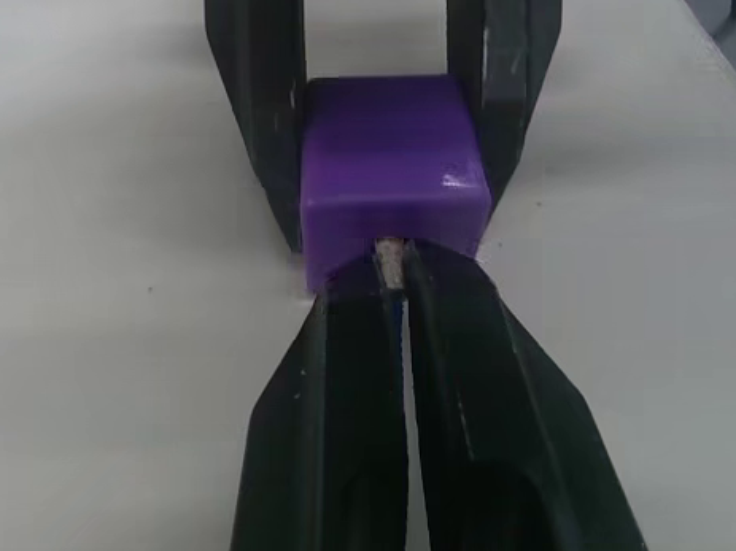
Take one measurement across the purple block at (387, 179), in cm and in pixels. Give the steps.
Actual size: about 2.9 cm
Endpoints: (302, 186), (482, 172)
Apparent size = sqrt((482 - 302)^2 + (186 - 172)^2) = 181 px
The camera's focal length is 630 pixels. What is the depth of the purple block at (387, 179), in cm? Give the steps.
Distance from the camera = focal length * actual size / apparent size = 630 * 2.9 / 181 = 10.1 cm
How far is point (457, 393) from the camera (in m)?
0.064
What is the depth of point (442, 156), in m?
0.101
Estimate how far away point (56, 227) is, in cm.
12.8
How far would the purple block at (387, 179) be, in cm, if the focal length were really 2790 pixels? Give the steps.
Distance from the camera = focal length * actual size / apparent size = 2790 * 2.9 / 181 = 44.7 cm
